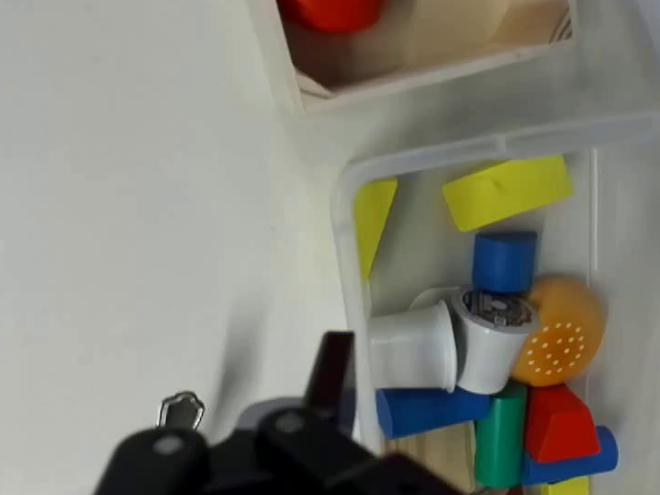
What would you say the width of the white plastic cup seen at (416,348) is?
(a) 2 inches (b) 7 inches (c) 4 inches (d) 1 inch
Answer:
a
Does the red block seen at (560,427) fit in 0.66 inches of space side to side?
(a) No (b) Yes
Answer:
a
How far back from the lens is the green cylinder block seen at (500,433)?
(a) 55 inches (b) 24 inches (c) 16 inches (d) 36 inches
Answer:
c
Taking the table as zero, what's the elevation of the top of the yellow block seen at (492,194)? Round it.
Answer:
1 inch
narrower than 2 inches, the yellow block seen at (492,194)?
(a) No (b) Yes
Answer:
b
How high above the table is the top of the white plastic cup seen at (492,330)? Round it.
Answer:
2 inches
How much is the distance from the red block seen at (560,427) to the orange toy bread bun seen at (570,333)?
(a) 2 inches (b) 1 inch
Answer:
a
